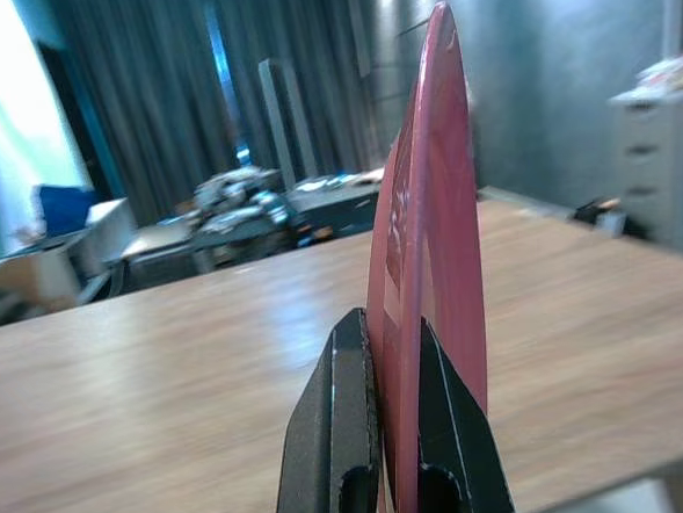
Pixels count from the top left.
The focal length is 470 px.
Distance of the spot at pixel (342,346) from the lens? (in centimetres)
About 8.5 centimetres.

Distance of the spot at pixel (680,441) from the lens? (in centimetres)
About 27.6 centimetres.

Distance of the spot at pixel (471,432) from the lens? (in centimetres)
About 7.0 centimetres.

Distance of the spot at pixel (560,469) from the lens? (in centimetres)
About 27.5 centimetres.

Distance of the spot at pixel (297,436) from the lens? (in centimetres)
About 7.2 centimetres.

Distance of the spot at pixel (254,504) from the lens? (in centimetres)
About 29.4 centimetres.

